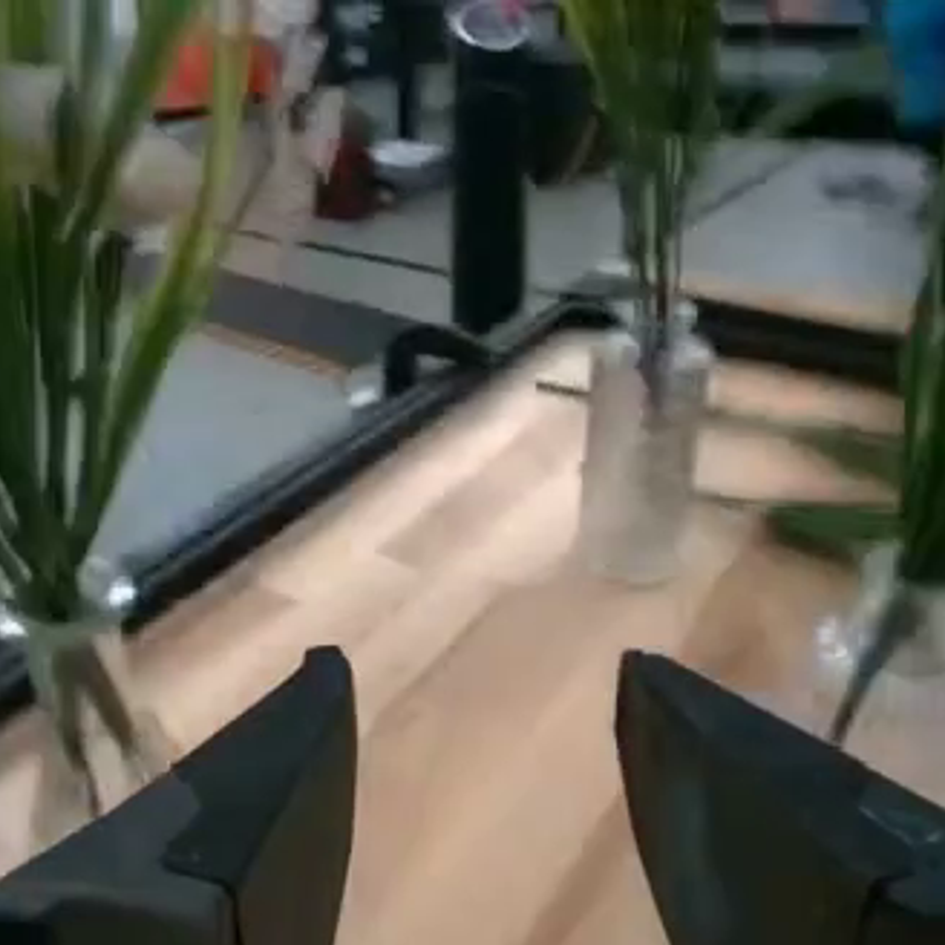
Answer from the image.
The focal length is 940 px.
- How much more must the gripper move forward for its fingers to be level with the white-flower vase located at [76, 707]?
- 0.112 metres
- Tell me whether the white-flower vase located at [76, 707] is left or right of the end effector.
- left
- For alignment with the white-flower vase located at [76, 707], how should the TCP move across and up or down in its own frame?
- left 0.095 metres and down 0.070 metres
